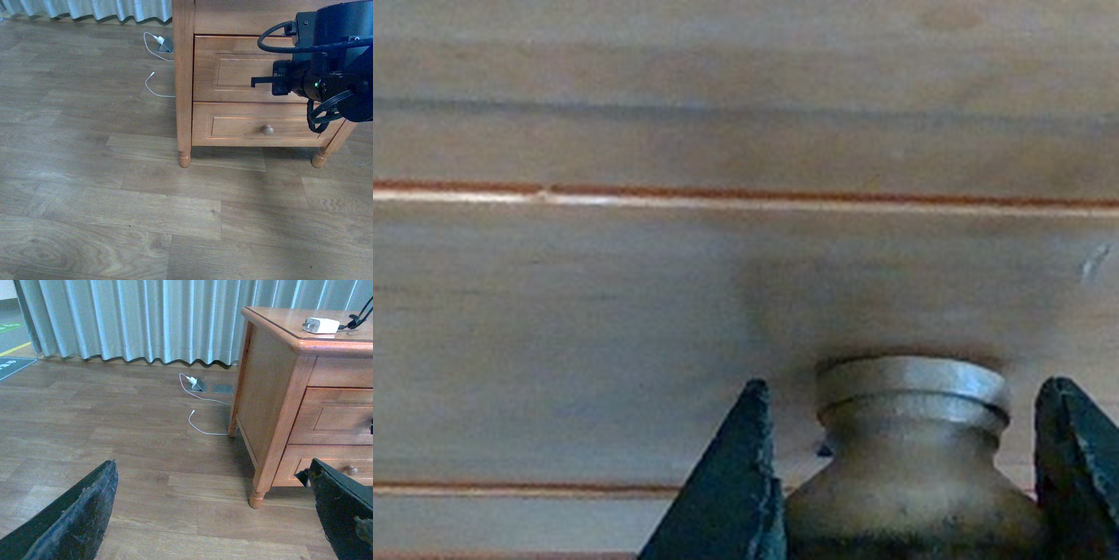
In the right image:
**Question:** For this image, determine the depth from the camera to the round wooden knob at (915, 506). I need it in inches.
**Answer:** 3.5 in.

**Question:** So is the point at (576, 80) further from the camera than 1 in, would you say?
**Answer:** Yep.

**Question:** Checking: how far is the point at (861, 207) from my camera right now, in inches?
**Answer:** 2.9 in.

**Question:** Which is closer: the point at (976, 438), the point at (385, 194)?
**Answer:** The point at (385, 194).

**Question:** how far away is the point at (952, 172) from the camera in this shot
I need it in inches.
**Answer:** 2.8 in.

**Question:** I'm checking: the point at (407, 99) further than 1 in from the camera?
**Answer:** Yep.

